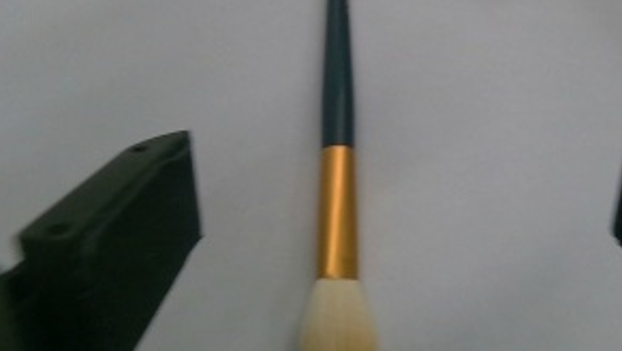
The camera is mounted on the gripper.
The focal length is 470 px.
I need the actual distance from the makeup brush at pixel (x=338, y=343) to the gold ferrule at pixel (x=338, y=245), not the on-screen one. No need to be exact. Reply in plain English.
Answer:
Looks like 3 centimetres.
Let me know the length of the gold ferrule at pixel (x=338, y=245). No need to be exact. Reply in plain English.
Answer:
It's about 5 centimetres long.
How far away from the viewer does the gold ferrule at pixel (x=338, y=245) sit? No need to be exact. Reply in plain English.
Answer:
Somewhere near 16 centimetres.
